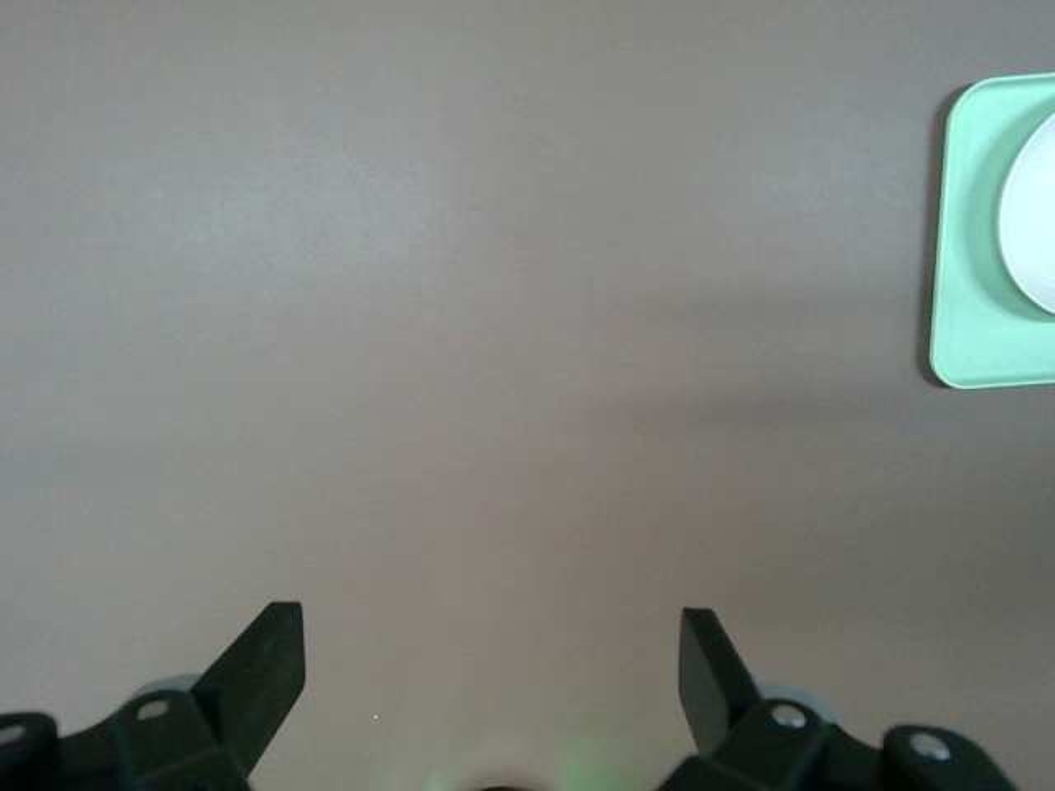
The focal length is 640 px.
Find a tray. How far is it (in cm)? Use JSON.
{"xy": [991, 336], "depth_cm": 57.9}
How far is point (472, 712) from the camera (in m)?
0.68
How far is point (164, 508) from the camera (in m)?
0.62
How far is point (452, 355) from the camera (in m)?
0.59
